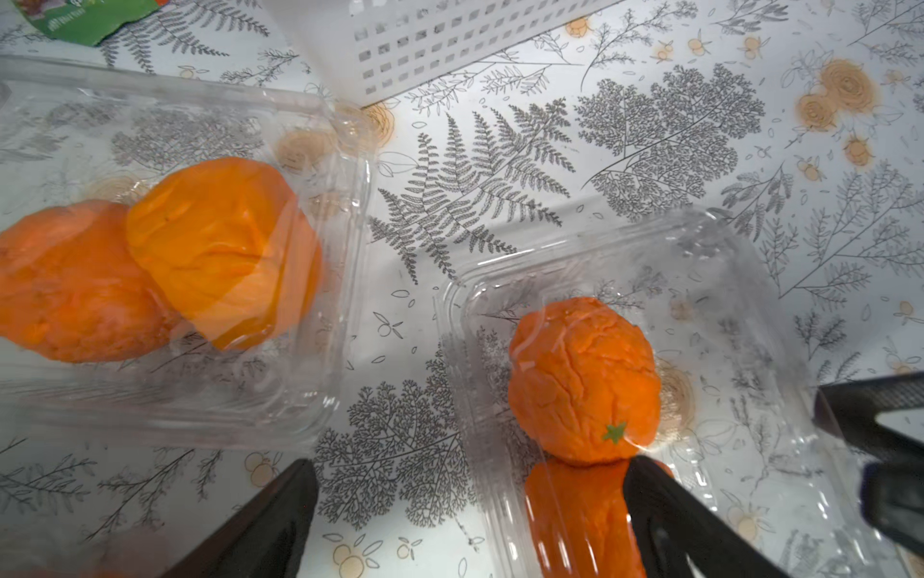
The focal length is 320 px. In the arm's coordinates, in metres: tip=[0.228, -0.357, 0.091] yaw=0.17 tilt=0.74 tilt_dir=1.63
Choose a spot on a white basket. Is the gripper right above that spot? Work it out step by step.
White basket: at (377, 46)
Spot straight below the gripper: (452, 432)
Error right in the picture: about -0.042 m
Error up in the picture: about 0.173 m
Picture right, in the arm's axes = (cos(yaw), sin(yaw)) = (cos(0.17), sin(0.17)) = (0.986, 0.169)
Picture up, in the arm's axes = (-sin(yaw), cos(yaw)) = (-0.169, 0.986)
Move = error right * picture right + error up * picture up = -0.042 * (0.986, 0.169) + 0.173 * (-0.169, 0.986) = (-0.071, 0.163) m
New position = tip + move = (0.228, -0.357) + (-0.071, 0.163) = (0.157, -0.194) m
Length of the move = sqrt((-0.071)^2 + 0.163^2) = 0.178 m
Lined up (within 0.02 m)? 0.178 >= 0.02, so no
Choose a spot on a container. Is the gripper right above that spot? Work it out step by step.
Container: at (101, 131)
Spot straight below the gripper: (452, 432)
Error right in the picture: about -0.212 m
Error up in the picture: about 0.159 m
Picture right, in the arm's axes = (cos(yaw), sin(yaw)) = (cos(0.17), sin(0.17)) = (0.986, 0.169)
Picture up, in the arm's axes = (-sin(yaw), cos(yaw)) = (-0.169, 0.986)
Move = error right * picture right + error up * picture up = -0.212 * (0.986, 0.169) + 0.159 * (-0.169, 0.986) = (-0.236, 0.121) m
New position = tip + move = (0.228, -0.357) + (-0.236, 0.121) = (-0.008, -0.236) m
Length of the move = sqrt((-0.236)^2 + 0.121^2) = 0.265 m
Lined up (within 0.02 m)? 0.265 >= 0.02, so no
